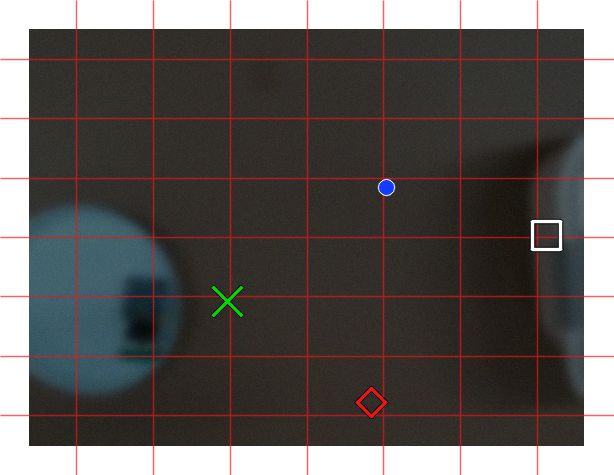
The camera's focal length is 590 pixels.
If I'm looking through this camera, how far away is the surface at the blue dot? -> 56.3 cm
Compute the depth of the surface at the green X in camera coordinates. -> 57.7 cm
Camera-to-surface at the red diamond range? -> 58.3 cm
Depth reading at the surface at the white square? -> 46.9 cm
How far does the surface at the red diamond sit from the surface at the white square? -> 23.6 cm
